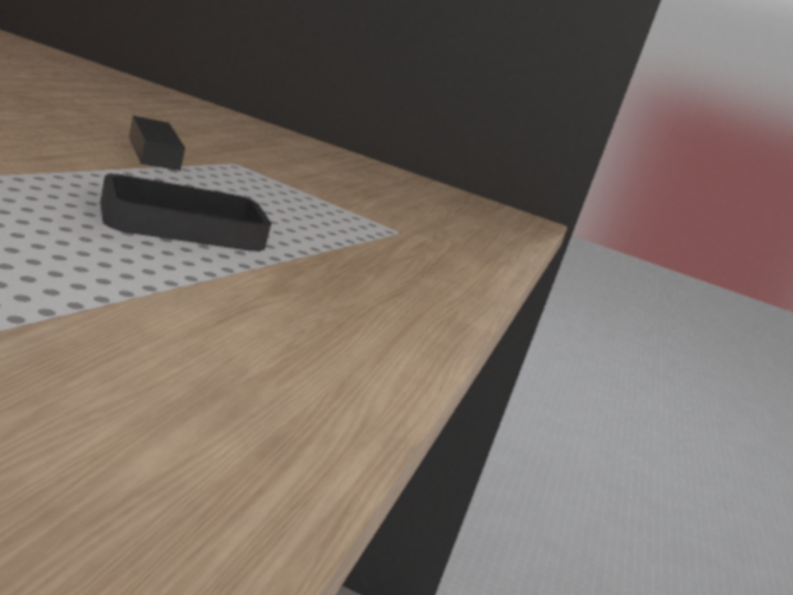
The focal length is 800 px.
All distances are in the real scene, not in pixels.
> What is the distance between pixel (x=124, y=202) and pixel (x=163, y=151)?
226 millimetres.
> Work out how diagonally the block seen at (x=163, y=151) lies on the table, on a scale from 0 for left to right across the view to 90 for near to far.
66°.
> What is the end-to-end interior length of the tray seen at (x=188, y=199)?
122 millimetres.
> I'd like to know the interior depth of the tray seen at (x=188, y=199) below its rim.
16 millimetres.
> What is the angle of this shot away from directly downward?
71°.
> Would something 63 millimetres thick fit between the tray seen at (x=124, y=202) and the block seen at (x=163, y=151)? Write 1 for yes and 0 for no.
1
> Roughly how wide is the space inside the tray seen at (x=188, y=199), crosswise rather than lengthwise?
73 millimetres.
